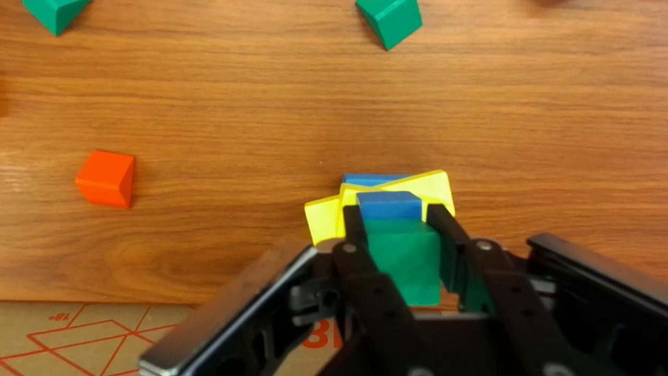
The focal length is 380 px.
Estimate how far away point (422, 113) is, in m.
0.278
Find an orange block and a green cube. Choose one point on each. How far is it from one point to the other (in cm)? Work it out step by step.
Orange block: at (105, 176), depth: about 26.7 cm
Green cube: at (393, 16), depth: about 24.7 cm
Gap across the image: about 22.2 cm
Depth gap = 26.7 - 24.7 = 2.0 cm
Straight-line distance = sqrt(gap across the image^2 + depth gap^2) = sqrt(22.2^2 + 2.0^2) = 22.3 cm
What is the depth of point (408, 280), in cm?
15.5
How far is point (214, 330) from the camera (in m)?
0.090
